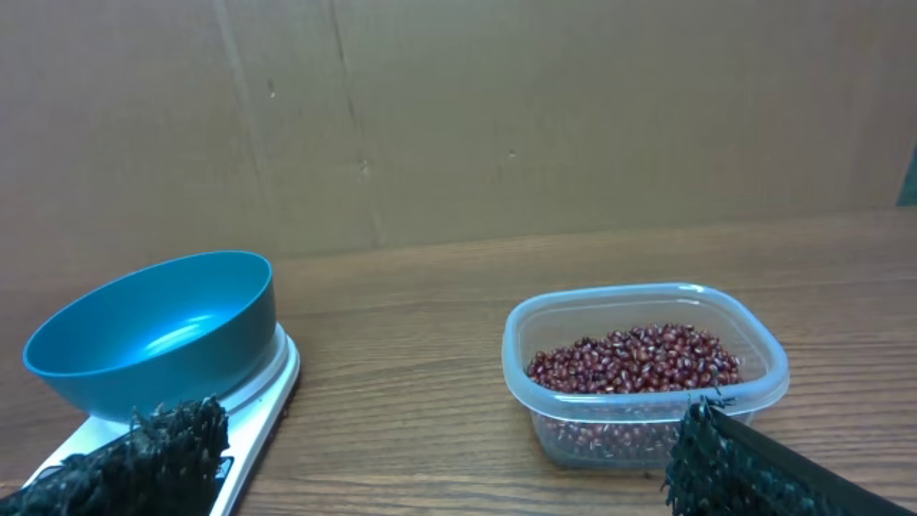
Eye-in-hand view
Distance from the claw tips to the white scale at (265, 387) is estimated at 31.5 cm.
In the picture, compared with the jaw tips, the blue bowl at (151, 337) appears higher.
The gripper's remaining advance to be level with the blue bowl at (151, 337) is 26.7 cm.
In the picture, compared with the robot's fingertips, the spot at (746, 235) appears higher.
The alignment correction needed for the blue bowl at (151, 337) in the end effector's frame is 27.0 cm to the left and 16.4 cm down.
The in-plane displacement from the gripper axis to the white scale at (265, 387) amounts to 15.0 cm to the left and 17.4 cm down.
